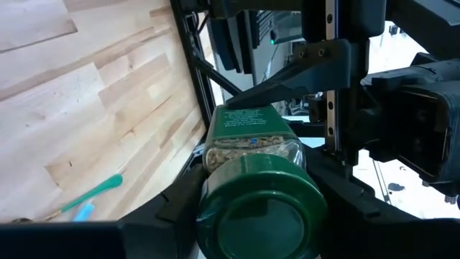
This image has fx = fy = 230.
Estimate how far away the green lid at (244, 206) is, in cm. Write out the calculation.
Physical size ≈ 4.0 cm
Edge pixels: (200, 206), (325, 206)
Apparent size = 325 - 200 = 125 px
Distance = focal length · physical size / apparent size = 230 · 4.0 / 125 = 7.4 cm
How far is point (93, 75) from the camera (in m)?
0.356
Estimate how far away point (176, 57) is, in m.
0.577
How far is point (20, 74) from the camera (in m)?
0.267
